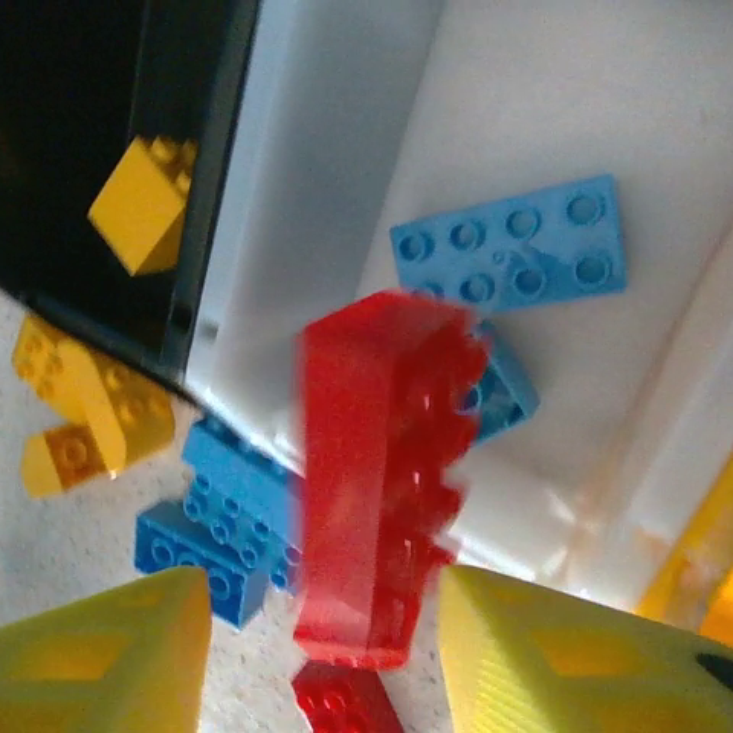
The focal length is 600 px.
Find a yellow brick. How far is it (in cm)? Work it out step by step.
Position in the image: (136, 213)
Opposite edges: (127, 270), (149, 144)
Size in the image = √((149 - 127)² + (270 - 144)²) = 128 px
Real size ≈ 4.7 cm
Distance = focal length · real size / size in the image = 600 · 4.7 / 128 = 22.0 cm
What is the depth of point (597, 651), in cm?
7.0
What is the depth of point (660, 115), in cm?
16.3
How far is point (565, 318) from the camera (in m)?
0.187
